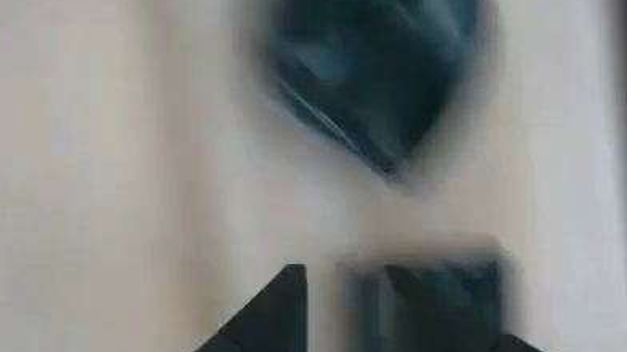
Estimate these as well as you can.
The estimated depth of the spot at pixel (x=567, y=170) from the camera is 25.2 cm.
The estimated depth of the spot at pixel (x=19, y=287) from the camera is 19.4 cm.
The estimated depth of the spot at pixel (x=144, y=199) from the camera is 21.6 cm.
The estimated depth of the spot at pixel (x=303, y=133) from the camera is 19.8 cm.
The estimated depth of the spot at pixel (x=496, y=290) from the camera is 20.3 cm.
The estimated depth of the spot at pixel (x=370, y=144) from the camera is 18.7 cm.
